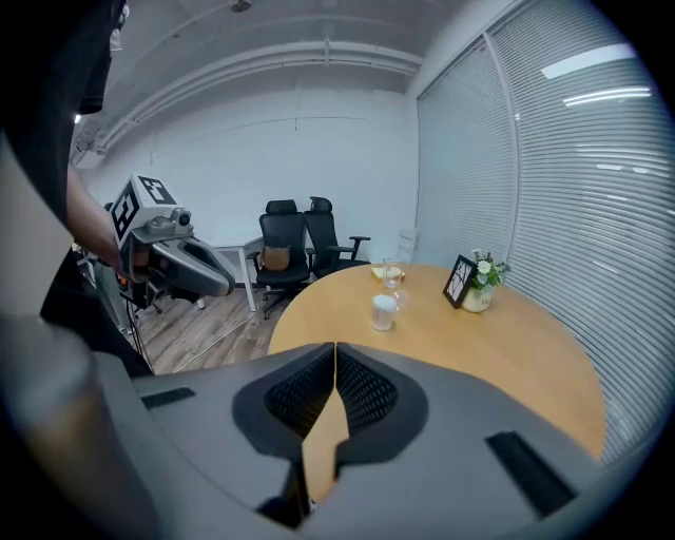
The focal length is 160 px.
**What's nearer the camera in this picture, the surface at (243, 353) or the surface at (266, 134)?**
the surface at (243, 353)

**Which would the camera see as farther away: the surface at (479, 315) or the surface at (367, 236)?**
the surface at (367, 236)

**Estimate how far from the lens the surface at (205, 251) is. Use inches.**
7.2 in

**Estimate the distance between the camera and the surface at (216, 350). Use inches.**
41.6 in

**Work out how far the surface at (380, 149) is from the camera's viewpoint. Use inches.**
62.6 in

**In three-dimensional space, how far apart are the surface at (266, 134) and the surface at (479, 315)? Use inches.**
98.8 in

